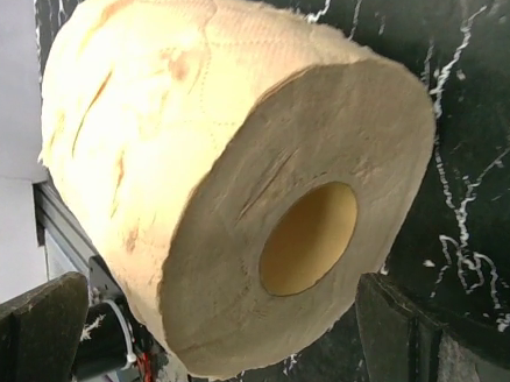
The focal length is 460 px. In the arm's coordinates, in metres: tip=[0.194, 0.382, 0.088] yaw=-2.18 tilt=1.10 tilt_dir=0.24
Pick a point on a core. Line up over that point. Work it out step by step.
Core: pixel (311, 237)
Spot straight below the gripper: (366, 246)
Offset right in the image: about 0.016 m (as if seen from straight overhead; perspective puts the point's pixel left of the landing spot)
Offset up in the image: about 0.014 m
Image right, in the arm's axes = (cos(yaw), sin(yaw)) = (cos(-2.18), sin(-2.18)) = (-0.572, -0.820)
Image up, in the arm's axes = (-sin(yaw), cos(yaw)) = (0.820, -0.572)
Move = offset right * image right + offset up * image up = 0.016 * (-0.572, -0.820) + 0.014 * (0.820, -0.572) = (0.002, -0.021) m
Target = tip + move = (0.194, 0.382) + (0.002, -0.021) = (0.196, 0.361) m
Distance to move = sqrt(0.002^2 + (-0.021)^2) = 0.021 m
Lined up before the move (within 0.02 m)? 0.021 >= 0.02, so no
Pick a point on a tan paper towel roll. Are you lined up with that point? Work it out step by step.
Tan paper towel roll: pixel (236, 154)
Spot straight below the gripper: (366, 246)
Offset right in the image: about 0.033 m (as if seen from straight overhead; perspective puts the point's pixel left of the landing spot)
Offset up in the image: about 0.044 m
Image right, in the arm's axes = (cos(yaw), sin(yaw)) = (cos(-2.18), sin(-2.18)) = (-0.572, -0.820)
Image up, in the arm's axes = (-sin(yaw), cos(yaw)) = (0.820, -0.572)
Move = offset right * image right + offset up * image up = 0.033 * (-0.572, -0.820) + 0.044 * (0.820, -0.572) = (0.017, -0.052) m
Target = tip + move = (0.194, 0.382) + (0.017, -0.052) = (0.211, 0.330) m
Distance to move = sqrt(0.017^2 + (-0.052)^2) = 0.055 m
Lined up (within 0.02 m)? 0.055 >= 0.02, so no
